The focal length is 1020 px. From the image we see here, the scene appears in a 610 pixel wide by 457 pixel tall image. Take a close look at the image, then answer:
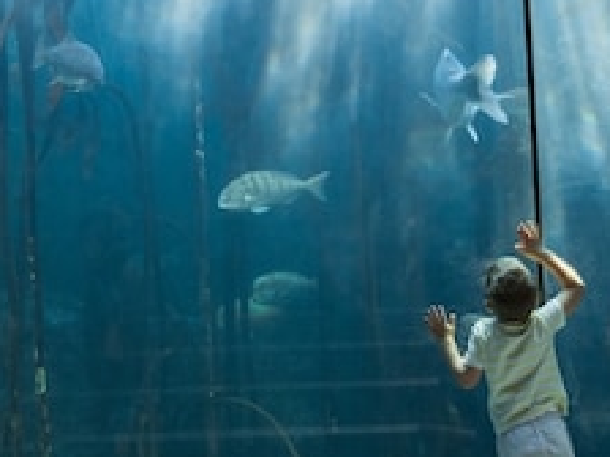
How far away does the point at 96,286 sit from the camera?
24.8 ft

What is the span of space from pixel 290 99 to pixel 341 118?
50cm

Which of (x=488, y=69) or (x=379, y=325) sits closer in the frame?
(x=488, y=69)

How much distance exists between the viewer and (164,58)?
855 cm

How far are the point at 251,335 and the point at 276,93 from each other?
90.2 inches

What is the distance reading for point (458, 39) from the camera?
9064 millimetres

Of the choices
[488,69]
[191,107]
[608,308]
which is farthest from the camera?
[191,107]

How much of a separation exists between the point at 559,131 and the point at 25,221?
379cm

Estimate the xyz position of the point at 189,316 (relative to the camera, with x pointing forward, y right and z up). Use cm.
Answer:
(784, -89, -66)

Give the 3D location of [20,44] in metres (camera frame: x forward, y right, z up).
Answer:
(6.56, -1.89, 1.21)

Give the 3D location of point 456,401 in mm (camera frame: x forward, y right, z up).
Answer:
(7262, 1003, -1147)

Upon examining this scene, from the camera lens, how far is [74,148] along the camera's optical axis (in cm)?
709

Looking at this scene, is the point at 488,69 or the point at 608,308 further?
the point at 608,308

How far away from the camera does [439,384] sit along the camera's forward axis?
738 centimetres

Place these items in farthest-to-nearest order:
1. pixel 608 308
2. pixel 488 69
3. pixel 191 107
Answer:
pixel 191 107, pixel 608 308, pixel 488 69

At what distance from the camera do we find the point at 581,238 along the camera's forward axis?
7.28m

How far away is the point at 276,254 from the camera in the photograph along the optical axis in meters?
9.10

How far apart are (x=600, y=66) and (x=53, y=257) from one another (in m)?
4.06

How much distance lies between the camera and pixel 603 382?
22.0 feet

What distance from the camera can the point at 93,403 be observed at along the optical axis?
6.78 m

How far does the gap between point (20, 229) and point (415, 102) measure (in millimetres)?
3509

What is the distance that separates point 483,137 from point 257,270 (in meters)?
2.16

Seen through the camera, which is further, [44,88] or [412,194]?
[412,194]
